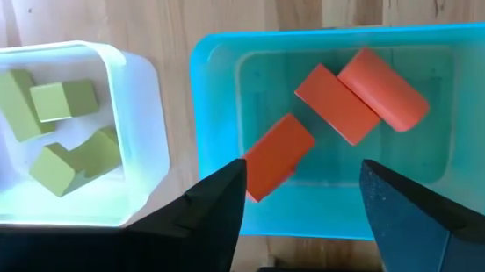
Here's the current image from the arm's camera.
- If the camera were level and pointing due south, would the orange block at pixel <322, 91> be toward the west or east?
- west
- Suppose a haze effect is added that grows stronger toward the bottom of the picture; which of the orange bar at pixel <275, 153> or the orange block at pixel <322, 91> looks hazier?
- the orange bar
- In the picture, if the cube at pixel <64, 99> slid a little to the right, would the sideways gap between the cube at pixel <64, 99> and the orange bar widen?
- no
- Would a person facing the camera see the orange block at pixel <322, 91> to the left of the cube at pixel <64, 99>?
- yes
